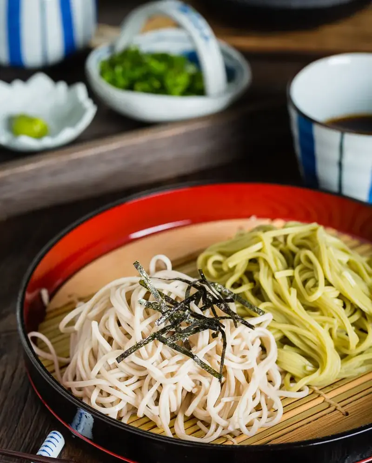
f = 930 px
- the white soba noodle at (166,367) len (millimetres): 150
- lens-to-white soba noodle at (166,367) distance (millimetres): 492
